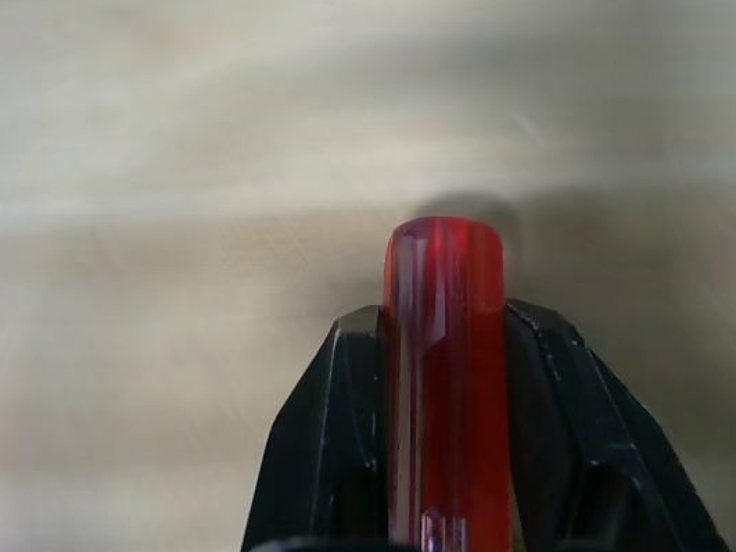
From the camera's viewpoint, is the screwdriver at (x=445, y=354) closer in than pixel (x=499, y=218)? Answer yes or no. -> yes
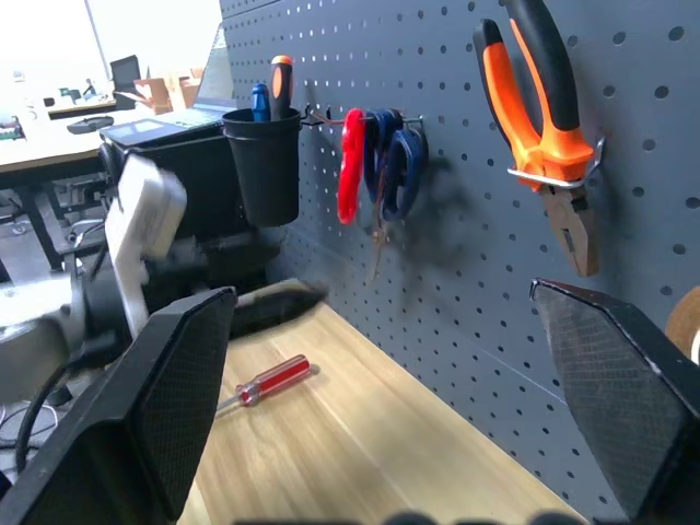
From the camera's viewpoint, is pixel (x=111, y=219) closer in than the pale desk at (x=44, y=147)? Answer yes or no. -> yes
